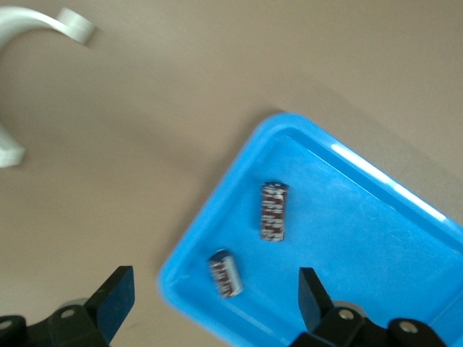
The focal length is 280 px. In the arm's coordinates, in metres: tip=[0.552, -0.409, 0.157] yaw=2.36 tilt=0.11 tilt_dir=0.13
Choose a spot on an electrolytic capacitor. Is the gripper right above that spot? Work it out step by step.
Electrolytic capacitor: pixel (273, 191)
Spot straight below the gripper: (233, 206)
Gap right in the image: about 0.044 m
Gap up in the image: about 0.024 m
Image right, in the arm's axes = (cos(yaw), sin(yaw)) = (cos(2.36), sin(2.36)) = (-0.710, 0.704)
Image up, in the arm's axes = (-sin(yaw), cos(yaw)) = (-0.704, -0.710)
Move = gap right * image right + gap up * image up = 0.044 * (-0.710, 0.704) + 0.024 * (-0.704, -0.710) = (-0.048, 0.014) m
Target = tip + move = (0.552, -0.409) + (-0.048, 0.014) = (0.504, -0.395) m
Length of the move = sqrt((-0.048)^2 + 0.014^2) = 0.050 m
Lined up (within 0.02 m)? 0.050 >= 0.02, so no
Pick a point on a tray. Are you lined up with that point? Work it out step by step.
Tray: pixel (383, 251)
Spot straight below the gripper: (233, 206)
Gap right in the image: about 0.173 m
Gap up in the image: about -0.055 m
Image right, in the arm's axes = (cos(yaw), sin(yaw)) = (cos(2.36), sin(2.36)) = (-0.710, 0.704)
Image up, in the arm's axes = (-sin(yaw), cos(yaw)) = (-0.704, -0.710)
Move = gap right * image right + gap up * image up = 0.173 * (-0.710, 0.704) + (-0.055) * (-0.704, -0.710) = (-0.084, 0.161) m
Target = tip + move = (0.552, -0.409) + (-0.084, 0.161) = (0.468, -0.248) m
Length of the move = sqrt((-0.084)^2 + 0.161^2) = 0.182 m
Lined up (within 0.02 m)? 0.182 >= 0.02, so no
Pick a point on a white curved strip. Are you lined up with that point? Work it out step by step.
White curved strip: pixel (17, 19)
Spot straight below the gripper: (233, 206)
Gap right in the image: about -0.223 m
Gap up in the image: about 0.207 m
Image right, in the arm's axes = (cos(yaw), sin(yaw)) = (cos(2.36), sin(2.36)) = (-0.710, 0.704)
Image up, in the arm's axes = (-sin(yaw), cos(yaw)) = (-0.704, -0.710)
Move = gap right * image right + gap up * image up = -0.223 * (-0.710, 0.704) + 0.207 * (-0.704, -0.710) = (0.013, -0.304) m
Target = tip + move = (0.552, -0.409) + (0.013, -0.304) = (0.565, -0.713) m
Length of the move = sqrt(0.013^2 + (-0.304)^2) = 0.304 m
Lined up (within 0.02 m)? 0.304 >= 0.02, so no
